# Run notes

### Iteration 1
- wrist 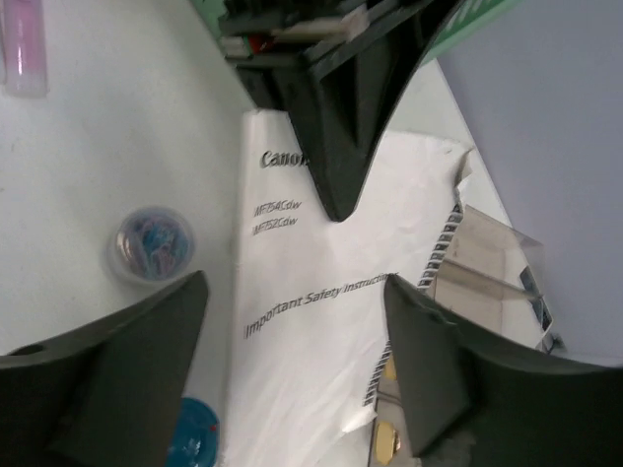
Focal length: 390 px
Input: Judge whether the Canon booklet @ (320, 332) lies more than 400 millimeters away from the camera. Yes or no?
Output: No.
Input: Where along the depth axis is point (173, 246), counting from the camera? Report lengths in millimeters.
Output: ~297 millimeters.

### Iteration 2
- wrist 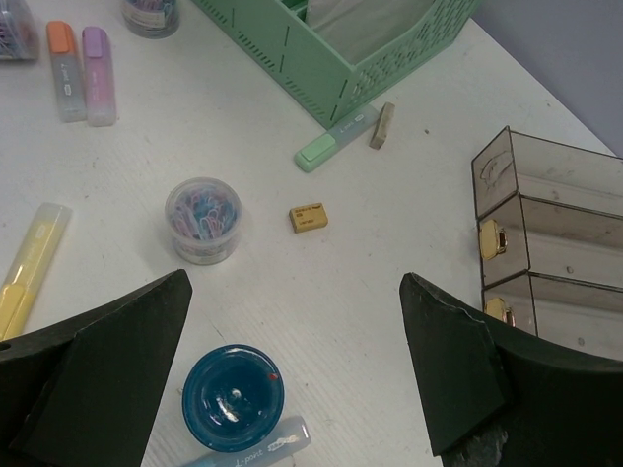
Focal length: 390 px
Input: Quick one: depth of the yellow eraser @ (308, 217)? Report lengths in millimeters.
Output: ~367 millimeters.

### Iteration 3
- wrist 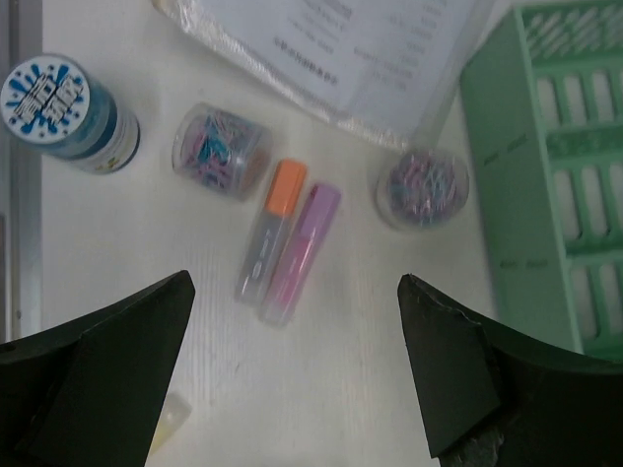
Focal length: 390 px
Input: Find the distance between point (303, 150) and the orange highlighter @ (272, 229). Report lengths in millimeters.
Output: ~72 millimeters.
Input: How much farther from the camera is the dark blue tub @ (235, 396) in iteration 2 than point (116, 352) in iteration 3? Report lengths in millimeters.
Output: 149 millimeters.

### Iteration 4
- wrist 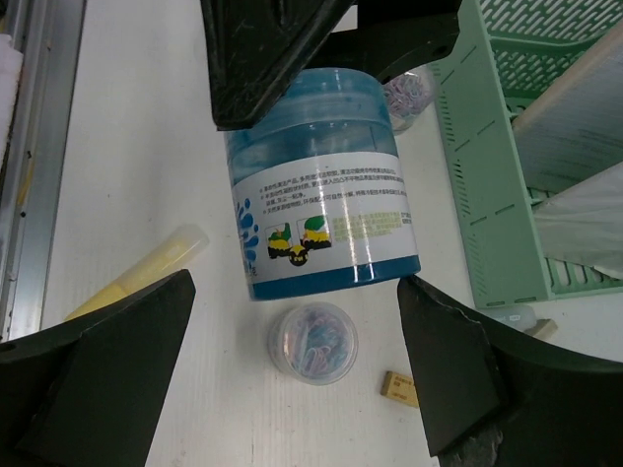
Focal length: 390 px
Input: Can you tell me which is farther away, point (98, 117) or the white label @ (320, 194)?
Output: Point (98, 117).
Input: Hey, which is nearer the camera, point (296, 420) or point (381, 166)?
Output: Point (381, 166).
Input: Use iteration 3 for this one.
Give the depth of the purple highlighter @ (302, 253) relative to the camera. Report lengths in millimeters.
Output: ~297 millimeters.
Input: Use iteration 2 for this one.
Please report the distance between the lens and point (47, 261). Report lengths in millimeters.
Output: ~308 millimeters.
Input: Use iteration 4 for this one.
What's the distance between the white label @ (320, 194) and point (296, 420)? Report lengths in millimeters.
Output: ~251 millimeters.
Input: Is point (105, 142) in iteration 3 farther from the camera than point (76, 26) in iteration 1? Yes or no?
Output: No.
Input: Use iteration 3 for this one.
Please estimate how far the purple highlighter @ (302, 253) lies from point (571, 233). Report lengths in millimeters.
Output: ~220 millimeters.
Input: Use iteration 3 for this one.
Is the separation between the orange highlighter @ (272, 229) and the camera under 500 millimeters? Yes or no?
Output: Yes.
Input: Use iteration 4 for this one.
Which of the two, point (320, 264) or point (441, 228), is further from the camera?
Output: Point (441, 228).
